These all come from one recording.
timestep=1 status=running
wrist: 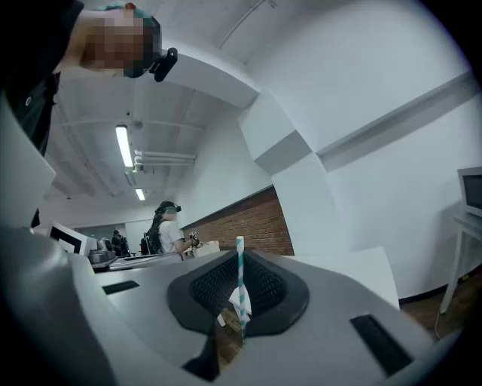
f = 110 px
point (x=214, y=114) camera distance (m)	1.78
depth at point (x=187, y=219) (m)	3.13
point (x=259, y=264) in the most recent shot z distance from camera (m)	0.08
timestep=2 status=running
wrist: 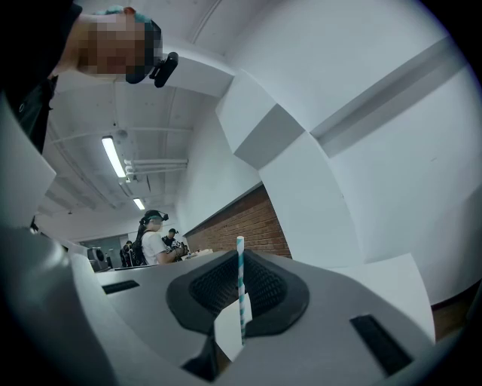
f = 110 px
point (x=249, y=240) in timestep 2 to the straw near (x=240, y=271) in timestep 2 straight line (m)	1.26
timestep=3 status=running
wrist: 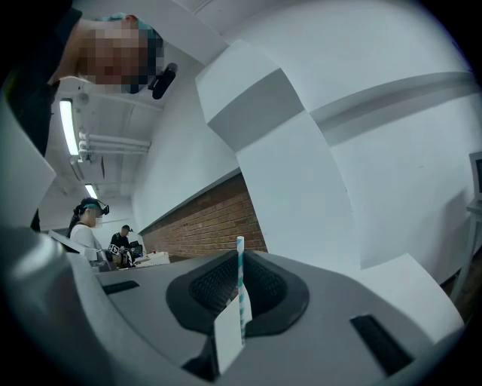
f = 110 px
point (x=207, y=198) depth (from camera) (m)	1.02
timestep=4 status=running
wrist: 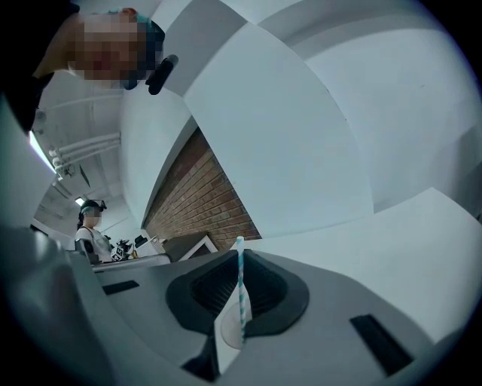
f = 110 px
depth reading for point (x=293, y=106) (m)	0.24
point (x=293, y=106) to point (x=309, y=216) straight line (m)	0.32
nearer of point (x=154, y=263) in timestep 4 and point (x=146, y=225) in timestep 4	point (x=154, y=263) in timestep 4
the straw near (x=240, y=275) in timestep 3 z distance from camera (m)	0.10
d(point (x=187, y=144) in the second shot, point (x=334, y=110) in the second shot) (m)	2.49
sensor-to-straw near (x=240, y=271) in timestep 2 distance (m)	0.10
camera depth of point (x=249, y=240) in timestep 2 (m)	1.26
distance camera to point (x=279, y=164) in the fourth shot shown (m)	0.31
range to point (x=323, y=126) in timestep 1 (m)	0.64
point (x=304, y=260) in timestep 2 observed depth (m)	0.58
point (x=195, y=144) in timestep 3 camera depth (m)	0.88
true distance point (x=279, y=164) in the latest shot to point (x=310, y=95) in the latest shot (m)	0.20
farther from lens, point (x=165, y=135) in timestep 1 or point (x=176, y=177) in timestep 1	point (x=176, y=177) in timestep 1
